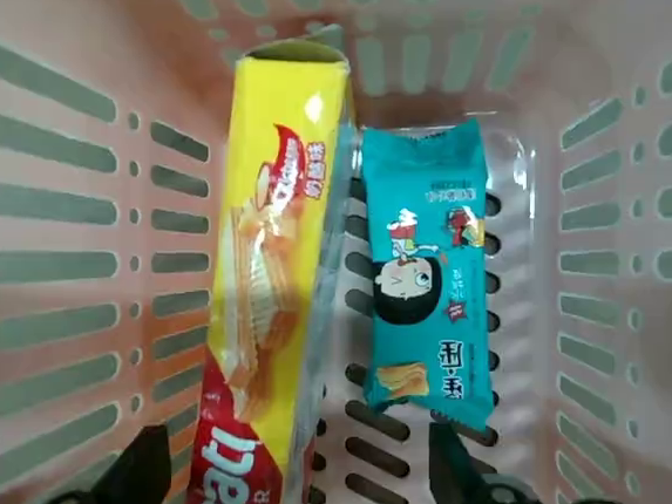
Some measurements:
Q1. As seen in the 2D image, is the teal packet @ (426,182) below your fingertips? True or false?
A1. False.

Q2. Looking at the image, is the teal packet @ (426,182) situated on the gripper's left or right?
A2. Right, no doubt.

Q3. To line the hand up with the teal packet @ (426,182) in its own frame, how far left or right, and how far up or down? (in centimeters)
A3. The alignment correction needed for the teal packet @ (426,182) in gripper coordinates is 5cm right and 9cm up.

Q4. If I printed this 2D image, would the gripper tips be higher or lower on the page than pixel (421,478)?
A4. In the 2D image, the gripper tips appear higher than pixel (421,478).

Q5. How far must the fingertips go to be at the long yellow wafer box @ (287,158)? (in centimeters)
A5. The fingertips are 9cm from the long yellow wafer box @ (287,158).

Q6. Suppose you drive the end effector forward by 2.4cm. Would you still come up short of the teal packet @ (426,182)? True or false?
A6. true

